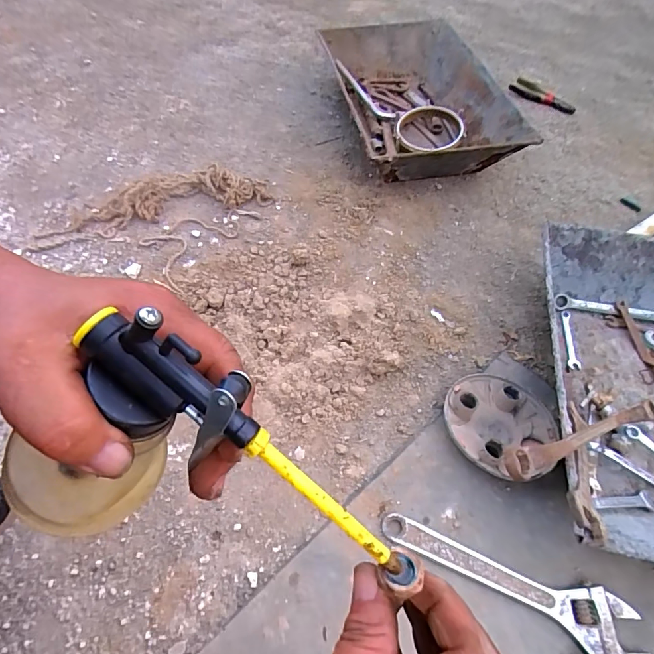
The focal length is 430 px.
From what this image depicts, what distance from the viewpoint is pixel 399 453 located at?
1.864 feet

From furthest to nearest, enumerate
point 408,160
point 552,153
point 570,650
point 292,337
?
1. point 552,153
2. point 408,160
3. point 292,337
4. point 570,650

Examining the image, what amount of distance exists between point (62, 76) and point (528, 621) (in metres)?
1.426

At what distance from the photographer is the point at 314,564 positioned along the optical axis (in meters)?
0.496

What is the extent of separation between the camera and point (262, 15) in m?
1.232

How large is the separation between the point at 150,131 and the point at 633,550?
110.3 centimetres

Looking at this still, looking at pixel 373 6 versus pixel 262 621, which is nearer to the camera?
pixel 262 621

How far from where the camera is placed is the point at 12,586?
482 mm

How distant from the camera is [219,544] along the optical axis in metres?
0.515

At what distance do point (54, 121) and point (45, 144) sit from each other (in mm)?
87

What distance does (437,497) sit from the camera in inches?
21.23

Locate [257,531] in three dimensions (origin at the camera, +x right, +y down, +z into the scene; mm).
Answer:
(-84, 249, 524)

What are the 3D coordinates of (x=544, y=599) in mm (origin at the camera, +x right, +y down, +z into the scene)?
(239, 300, 474)

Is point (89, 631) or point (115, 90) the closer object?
point (89, 631)

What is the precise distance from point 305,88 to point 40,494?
3.364 feet

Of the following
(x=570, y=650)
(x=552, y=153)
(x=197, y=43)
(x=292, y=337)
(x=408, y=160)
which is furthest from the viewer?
(x=197, y=43)

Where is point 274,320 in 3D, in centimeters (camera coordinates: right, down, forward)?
(-8.4, -1.1, 69.3)

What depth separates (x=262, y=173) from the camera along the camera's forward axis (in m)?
0.884

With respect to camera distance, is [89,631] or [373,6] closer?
[89,631]

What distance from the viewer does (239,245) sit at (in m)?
0.770

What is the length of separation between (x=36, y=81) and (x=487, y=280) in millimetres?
1187

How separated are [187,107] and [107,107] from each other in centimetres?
19.0

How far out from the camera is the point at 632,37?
1172mm
